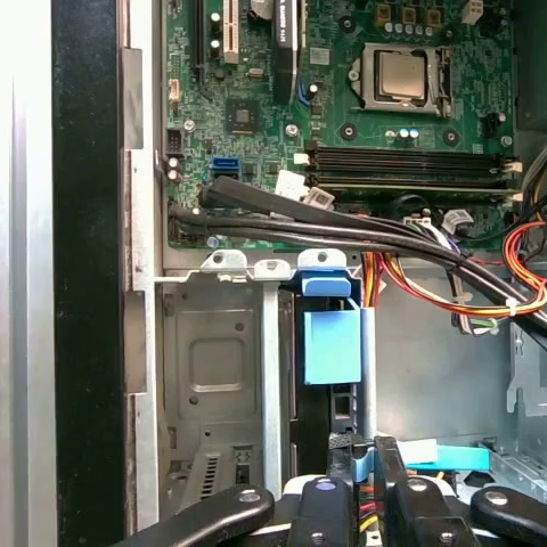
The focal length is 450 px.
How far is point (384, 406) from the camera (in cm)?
32.8
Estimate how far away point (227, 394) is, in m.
0.30
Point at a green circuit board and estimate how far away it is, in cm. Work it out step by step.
Pixel: (339, 27)
Opposite edges: (166, 103), (513, 103)
Size in the image = 513 - 166 = 347 px
Physical size ~ 24.5 cm
Depth = focal length * physical size / size in the image = 450 * 24.5 / 347 = 31.8 cm
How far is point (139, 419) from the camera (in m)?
0.14
